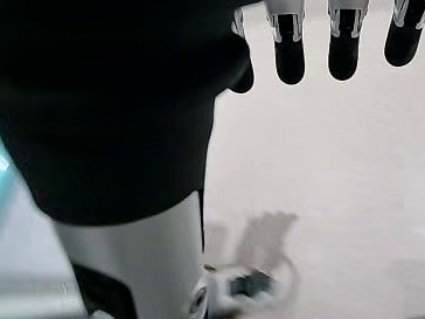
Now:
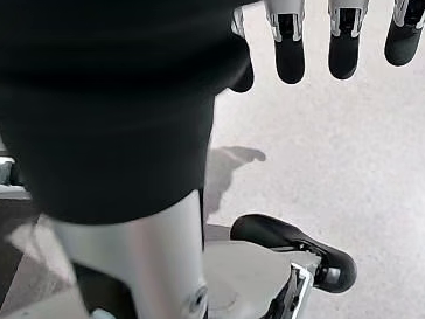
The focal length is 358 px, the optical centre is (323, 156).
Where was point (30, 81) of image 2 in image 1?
on the gripper
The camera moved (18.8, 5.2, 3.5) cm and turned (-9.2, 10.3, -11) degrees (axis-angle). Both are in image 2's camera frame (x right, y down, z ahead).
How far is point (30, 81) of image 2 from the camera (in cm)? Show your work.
In image 1: it moves with the camera, so can't triangulate
Depth ≈ 4.5 cm
